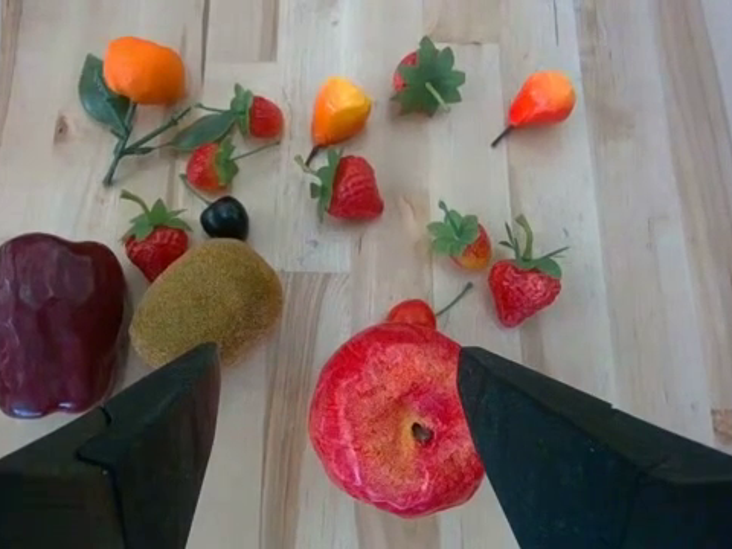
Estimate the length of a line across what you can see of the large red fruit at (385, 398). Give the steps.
True size ~ 7.1 cm
Edges: (372, 327), (408, 516)
Size in pixels = sqrt((408 - 372)**2 + (516 - 327)**2) = 192 px
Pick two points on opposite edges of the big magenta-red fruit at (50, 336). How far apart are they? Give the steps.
True size ~ 7.7 cm
Edges: (50, 235), (50, 412)
Size in pixels = 412 - 235 = 177 px
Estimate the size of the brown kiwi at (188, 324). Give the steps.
True size ~ 6.8 cm
Edges: (145, 362), (263, 260)
Size in pixels = sqrt((263 - 145)**2 + (362 - 260)**2) = 156 px
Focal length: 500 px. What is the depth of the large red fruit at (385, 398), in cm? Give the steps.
Distance from the camera = focal length * true size / size in pixels = 500 * 7.1 / 192 = 18.5 cm
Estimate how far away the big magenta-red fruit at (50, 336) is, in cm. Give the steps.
Distance from the camera = focal length * true size / size in pixels = 500 * 7.7 / 177 = 21.8 cm
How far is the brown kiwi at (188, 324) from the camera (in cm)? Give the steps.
Distance from the camera = focal length * true size / size in pixels = 500 * 6.8 / 156 = 21.8 cm
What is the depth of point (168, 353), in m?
0.212
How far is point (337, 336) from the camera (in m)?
0.257
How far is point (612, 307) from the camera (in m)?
0.253
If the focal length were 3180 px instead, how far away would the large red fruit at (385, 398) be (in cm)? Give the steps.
Distance from the camera = focal length * true size / size in pixels = 3180 * 7.1 / 192 = 117.6 cm
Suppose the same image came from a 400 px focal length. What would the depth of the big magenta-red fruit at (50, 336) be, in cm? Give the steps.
Distance from the camera = focal length * true size / size in pixels = 400 * 7.7 / 177 = 17.4 cm
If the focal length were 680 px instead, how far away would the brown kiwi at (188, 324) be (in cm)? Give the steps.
Distance from the camera = focal length * true size / size in pixels = 680 * 6.8 / 156 = 29.6 cm
